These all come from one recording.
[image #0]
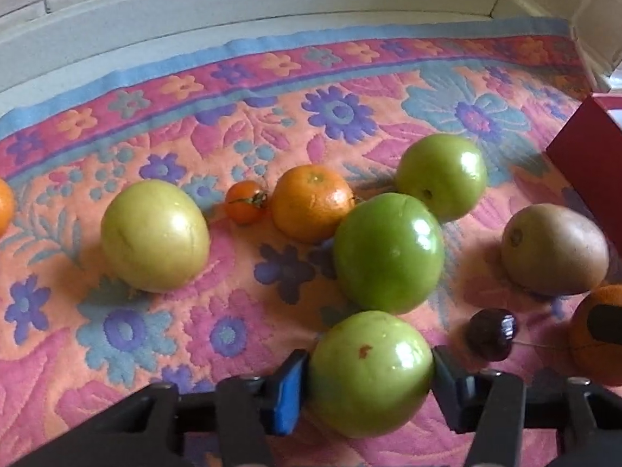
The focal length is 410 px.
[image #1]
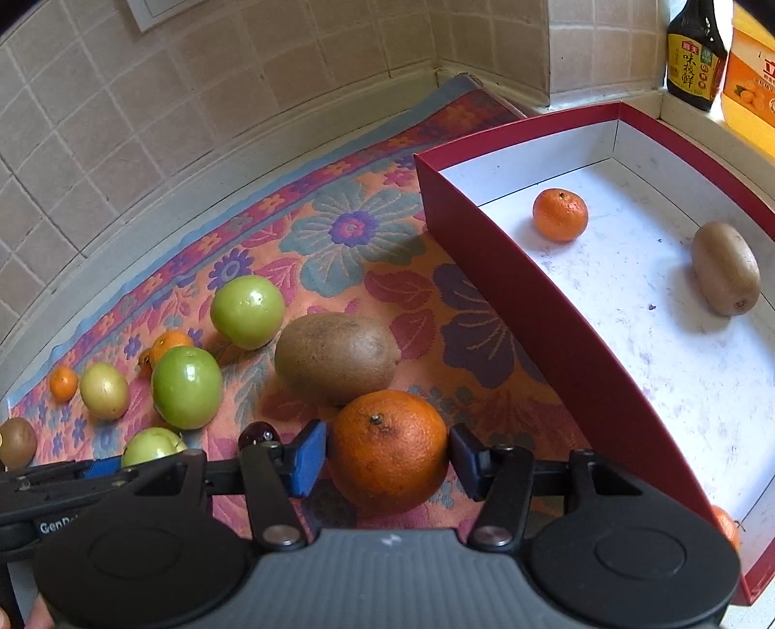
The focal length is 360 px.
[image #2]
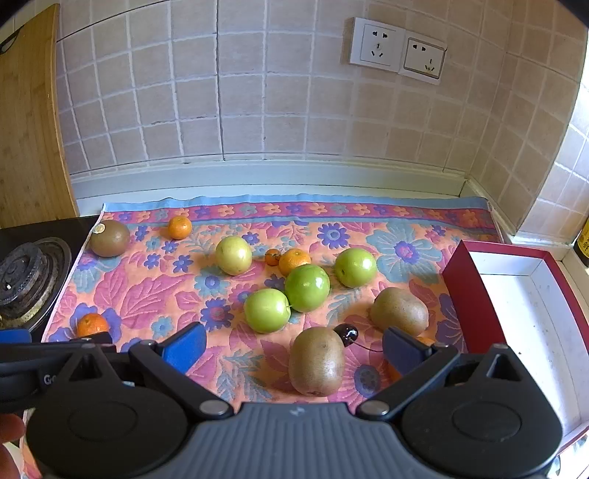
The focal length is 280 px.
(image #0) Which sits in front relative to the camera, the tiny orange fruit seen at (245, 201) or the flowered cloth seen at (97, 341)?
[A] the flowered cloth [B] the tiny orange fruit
A
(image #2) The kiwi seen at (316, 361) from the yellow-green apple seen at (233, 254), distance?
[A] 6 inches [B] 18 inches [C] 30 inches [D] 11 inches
A
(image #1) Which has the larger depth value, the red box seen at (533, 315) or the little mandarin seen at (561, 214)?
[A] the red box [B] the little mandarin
B
